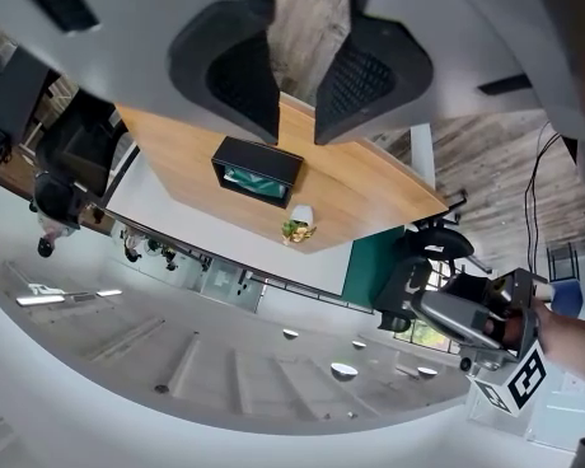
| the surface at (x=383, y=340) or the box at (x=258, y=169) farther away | surface at (x=383, y=340) |
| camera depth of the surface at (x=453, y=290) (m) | 0.17 |
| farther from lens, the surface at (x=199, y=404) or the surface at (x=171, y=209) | surface at (x=199, y=404) |
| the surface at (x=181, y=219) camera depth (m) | 1.17 |
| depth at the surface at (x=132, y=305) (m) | 4.93 |
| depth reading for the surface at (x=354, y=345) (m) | 6.23 |
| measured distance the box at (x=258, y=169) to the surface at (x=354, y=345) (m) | 7.51 |
